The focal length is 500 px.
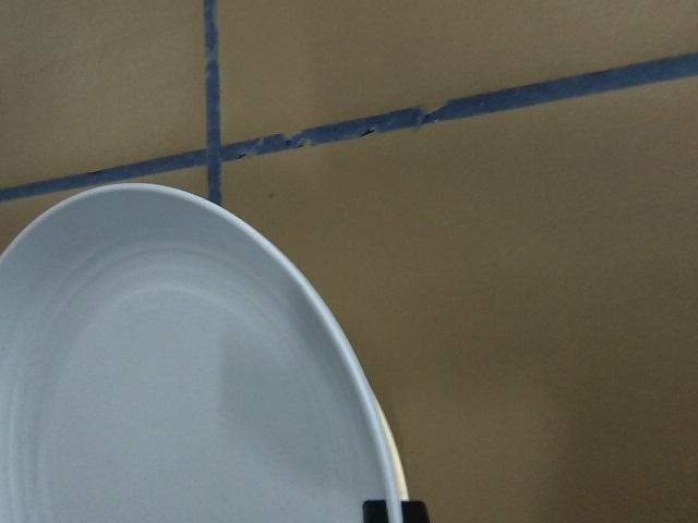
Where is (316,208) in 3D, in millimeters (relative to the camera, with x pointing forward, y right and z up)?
(272, -18, 28)

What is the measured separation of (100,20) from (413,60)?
0.24 metres

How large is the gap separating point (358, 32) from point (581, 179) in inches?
5.50

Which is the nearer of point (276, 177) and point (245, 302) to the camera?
point (245, 302)

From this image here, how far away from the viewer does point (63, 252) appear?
197 mm

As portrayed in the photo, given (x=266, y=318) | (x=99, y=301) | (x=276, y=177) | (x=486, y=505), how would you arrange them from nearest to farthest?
1. (x=266, y=318)
2. (x=99, y=301)
3. (x=486, y=505)
4. (x=276, y=177)

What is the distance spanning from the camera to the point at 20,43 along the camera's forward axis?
1.282ft

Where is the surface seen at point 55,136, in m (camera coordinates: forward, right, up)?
(0.368, -0.216, 0.090)

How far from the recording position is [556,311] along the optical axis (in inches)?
8.78

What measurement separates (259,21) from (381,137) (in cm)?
11.2

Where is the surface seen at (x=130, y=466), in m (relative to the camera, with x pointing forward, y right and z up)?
(0.199, -0.087, -0.082)

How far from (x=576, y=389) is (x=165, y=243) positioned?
179 millimetres

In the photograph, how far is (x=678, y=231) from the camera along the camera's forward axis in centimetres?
20.7

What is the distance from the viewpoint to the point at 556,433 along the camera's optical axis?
218 mm

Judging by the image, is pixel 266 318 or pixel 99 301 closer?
pixel 266 318

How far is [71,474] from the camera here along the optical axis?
21.0 centimetres

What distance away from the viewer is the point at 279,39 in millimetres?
292

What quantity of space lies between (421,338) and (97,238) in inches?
5.85

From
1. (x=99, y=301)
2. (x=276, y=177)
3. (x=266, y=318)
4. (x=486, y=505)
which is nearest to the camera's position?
(x=266, y=318)

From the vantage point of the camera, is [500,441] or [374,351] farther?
[374,351]

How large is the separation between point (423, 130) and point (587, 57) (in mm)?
79

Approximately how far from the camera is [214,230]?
17.8cm

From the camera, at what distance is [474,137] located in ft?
0.80
